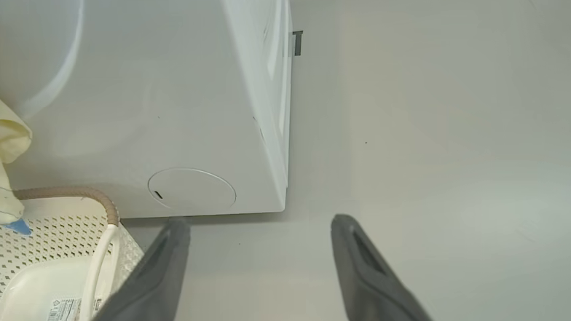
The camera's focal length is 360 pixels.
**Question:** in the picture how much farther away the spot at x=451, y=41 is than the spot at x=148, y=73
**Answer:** 37.4 cm.

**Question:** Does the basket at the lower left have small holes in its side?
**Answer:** Yes, it does.

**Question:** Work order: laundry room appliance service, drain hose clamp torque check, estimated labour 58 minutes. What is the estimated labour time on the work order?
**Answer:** The estimated labour time is 58 minutes.

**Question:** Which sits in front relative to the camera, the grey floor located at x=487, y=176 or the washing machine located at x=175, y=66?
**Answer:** The washing machine.

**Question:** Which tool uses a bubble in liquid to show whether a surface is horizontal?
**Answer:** A spirit level

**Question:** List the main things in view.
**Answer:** White appliance, perforated basket, pale yellow fabric, grey floor, gripper fingers

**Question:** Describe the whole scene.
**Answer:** A white appliance that looks like a washing machine stands on a plain light grey floor, with a round cover near its base. A white perforated basket sits in the lower left corner, with pale yellow fabric just above it. Two dark gripper fingers reach in from the bottom edge.

